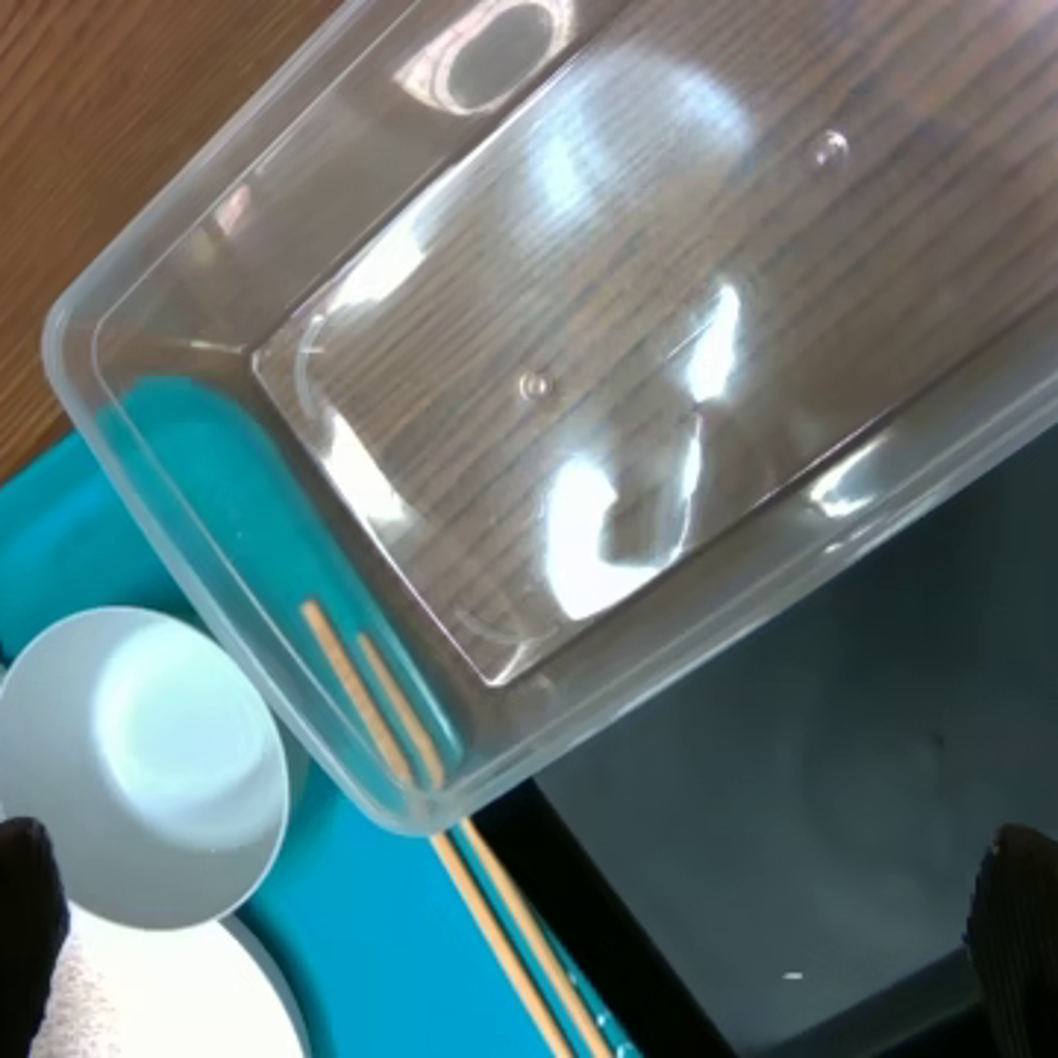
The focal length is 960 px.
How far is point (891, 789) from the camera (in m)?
0.324
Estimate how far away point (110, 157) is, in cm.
37.1
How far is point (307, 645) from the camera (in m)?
0.363
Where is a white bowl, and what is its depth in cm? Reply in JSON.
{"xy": [139, 747], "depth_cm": 38.6}
